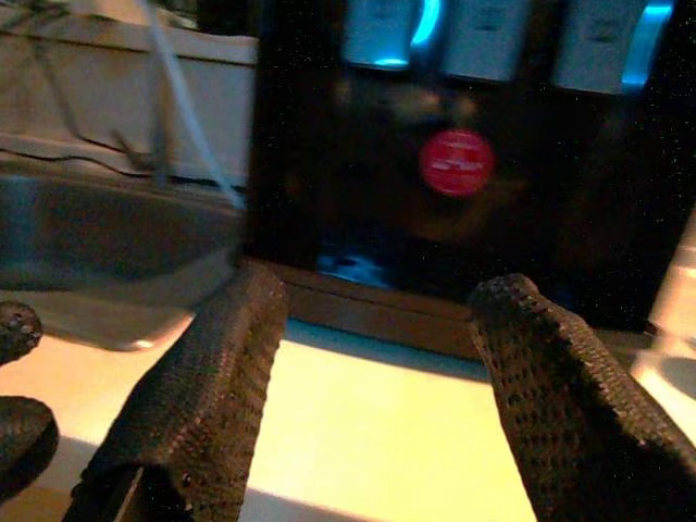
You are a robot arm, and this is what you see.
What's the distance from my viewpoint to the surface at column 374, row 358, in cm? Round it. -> 29
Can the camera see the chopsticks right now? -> no
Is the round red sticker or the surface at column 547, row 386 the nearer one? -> surface at column 547, row 386
